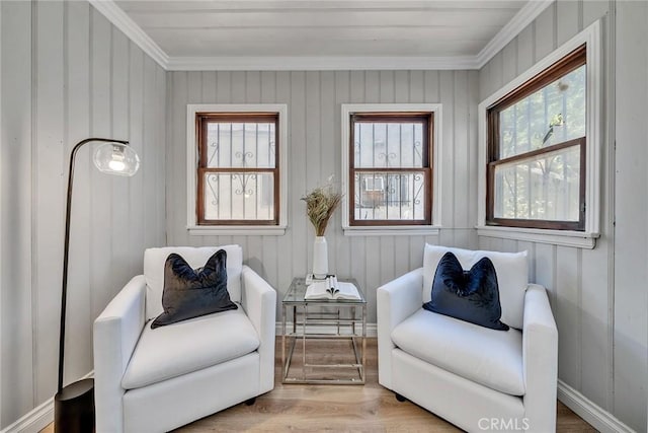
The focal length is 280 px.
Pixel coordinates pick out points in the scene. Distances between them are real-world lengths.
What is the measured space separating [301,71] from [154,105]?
4.18 feet

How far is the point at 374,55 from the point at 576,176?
1726mm

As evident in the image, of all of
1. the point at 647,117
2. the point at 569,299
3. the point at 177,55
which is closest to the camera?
the point at 647,117

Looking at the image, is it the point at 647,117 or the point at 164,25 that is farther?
the point at 164,25

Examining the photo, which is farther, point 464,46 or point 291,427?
point 464,46

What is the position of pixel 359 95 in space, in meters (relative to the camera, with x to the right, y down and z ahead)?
(0.32, -1.07, 2.47)

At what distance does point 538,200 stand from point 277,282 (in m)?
2.09

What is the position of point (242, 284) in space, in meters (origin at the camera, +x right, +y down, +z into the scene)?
(-0.59, 0.49, 2.01)

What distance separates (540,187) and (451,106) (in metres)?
1.02

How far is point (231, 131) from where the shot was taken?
2.57 m

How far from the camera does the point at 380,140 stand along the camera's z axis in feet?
8.38

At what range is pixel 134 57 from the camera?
211 centimetres

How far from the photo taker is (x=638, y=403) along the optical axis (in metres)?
1.27

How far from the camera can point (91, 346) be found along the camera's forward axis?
1.77 metres

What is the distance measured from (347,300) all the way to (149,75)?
7.74ft

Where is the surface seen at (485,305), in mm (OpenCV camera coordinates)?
(941, 519, 1626)

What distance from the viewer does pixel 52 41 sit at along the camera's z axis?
152 centimetres

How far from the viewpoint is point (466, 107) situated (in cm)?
248

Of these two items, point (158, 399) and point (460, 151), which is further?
point (460, 151)

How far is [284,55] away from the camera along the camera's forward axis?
7.83 feet

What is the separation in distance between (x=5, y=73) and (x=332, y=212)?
1996 millimetres

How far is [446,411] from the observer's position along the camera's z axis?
145cm

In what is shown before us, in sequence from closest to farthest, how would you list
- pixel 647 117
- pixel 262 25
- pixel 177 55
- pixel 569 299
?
pixel 647 117, pixel 569 299, pixel 262 25, pixel 177 55
